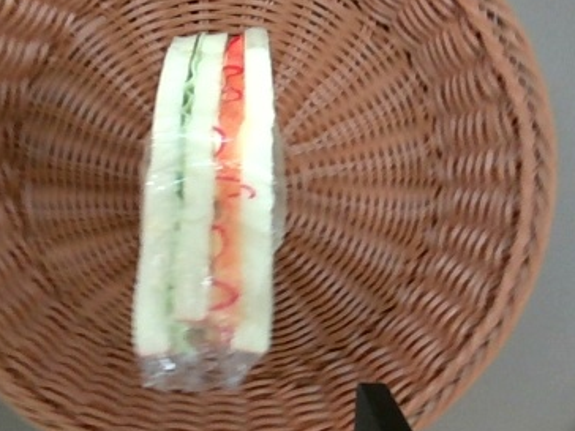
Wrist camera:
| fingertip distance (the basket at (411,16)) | 203 millimetres. |
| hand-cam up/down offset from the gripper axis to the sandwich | 35 millimetres up. |
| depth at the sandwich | 229 millimetres. |
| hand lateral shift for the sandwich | 6 millimetres to the right. |
